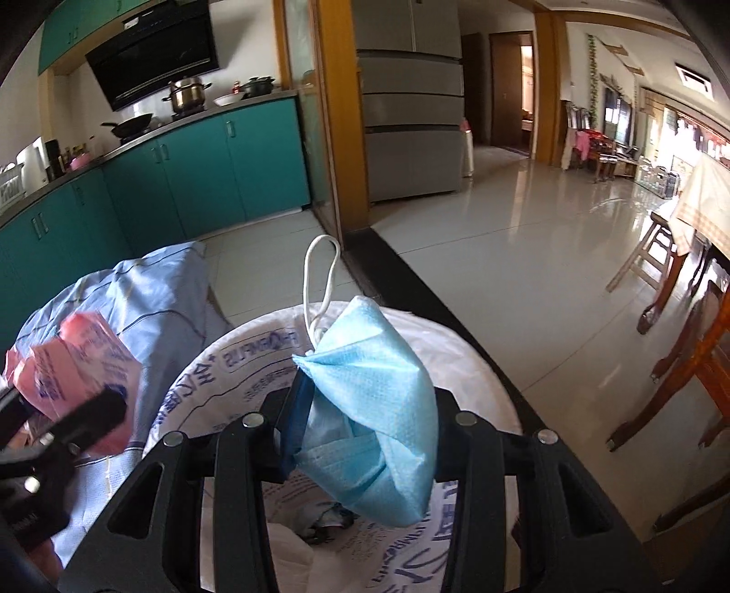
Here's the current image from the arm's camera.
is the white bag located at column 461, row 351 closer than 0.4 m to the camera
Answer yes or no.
Yes

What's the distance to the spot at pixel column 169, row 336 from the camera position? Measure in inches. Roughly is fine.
Around 10 in

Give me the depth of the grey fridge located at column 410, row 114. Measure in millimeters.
Around 1387 mm

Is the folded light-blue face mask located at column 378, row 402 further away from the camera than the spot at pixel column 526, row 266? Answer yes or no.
No

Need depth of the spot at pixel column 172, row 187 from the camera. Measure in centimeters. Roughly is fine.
Around 129 cm

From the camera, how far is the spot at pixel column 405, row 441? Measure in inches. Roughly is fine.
Around 3 in

